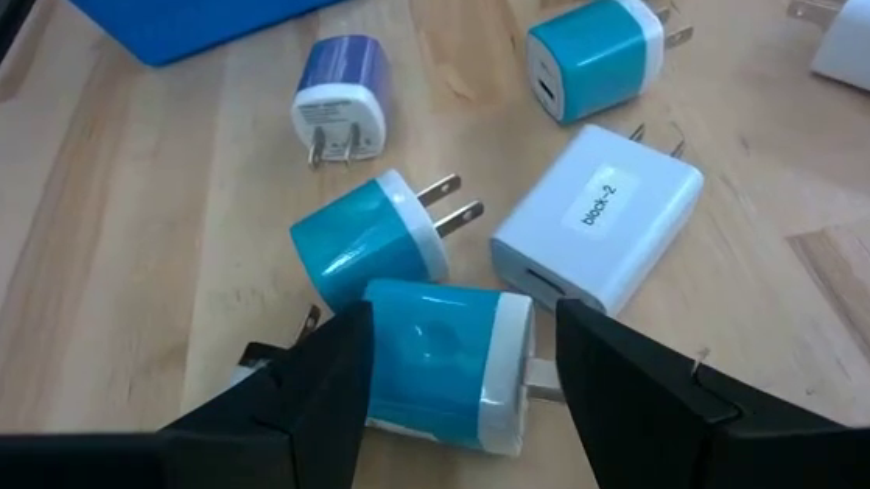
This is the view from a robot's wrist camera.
<question>For an arm entering from the left edge of the camera's view, which of the teal charger near 596,49 or the blue charger block near 452,330 is first in line?</question>
<answer>the blue charger block</answer>
<question>To push the blue charger block near 452,330 toward the white charger near 587,232, should I put my hand on the right or left side of the blue charger block near 452,330, as seen from the camera?</question>
<answer>left</answer>
<question>Cropping slivers off the image's lower edge, which object is lost sooner, the white charger near 587,232 or the teal charger near 596,49?</question>
<answer>the white charger</answer>
<question>Of the two upright gridlines in a rule-of-thirds overlay, which one, right or left, is more distant from the teal charger near 596,49?</question>
<answer>left</answer>
